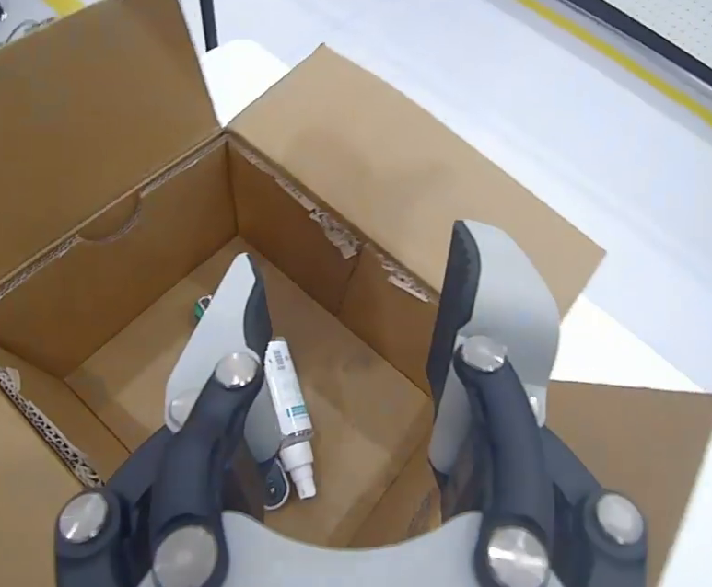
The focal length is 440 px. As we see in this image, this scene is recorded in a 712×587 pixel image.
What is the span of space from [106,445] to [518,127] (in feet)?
5.23

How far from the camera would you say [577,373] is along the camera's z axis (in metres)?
0.50

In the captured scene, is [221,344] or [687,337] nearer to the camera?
[221,344]

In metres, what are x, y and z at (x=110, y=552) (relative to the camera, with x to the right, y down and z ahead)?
(-0.035, 0.037, 0.067)

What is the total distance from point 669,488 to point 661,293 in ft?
4.70

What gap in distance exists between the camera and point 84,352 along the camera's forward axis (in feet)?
1.34

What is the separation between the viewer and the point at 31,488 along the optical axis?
24.2cm

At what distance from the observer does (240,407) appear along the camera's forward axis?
0.09m

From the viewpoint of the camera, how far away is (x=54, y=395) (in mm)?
338

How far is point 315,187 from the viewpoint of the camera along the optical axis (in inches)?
13.34

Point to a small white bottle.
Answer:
(288, 416)

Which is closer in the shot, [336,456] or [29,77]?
[29,77]

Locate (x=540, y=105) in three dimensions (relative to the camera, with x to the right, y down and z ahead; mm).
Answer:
(705, -707, 1629)

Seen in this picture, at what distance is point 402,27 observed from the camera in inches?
65.42

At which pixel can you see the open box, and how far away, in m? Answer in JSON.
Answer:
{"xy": [27, 157], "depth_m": 0.261}

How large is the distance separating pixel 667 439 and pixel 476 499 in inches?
7.85

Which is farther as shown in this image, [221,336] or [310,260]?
[310,260]

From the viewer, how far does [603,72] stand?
179.0cm

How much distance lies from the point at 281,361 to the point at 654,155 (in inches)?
71.99
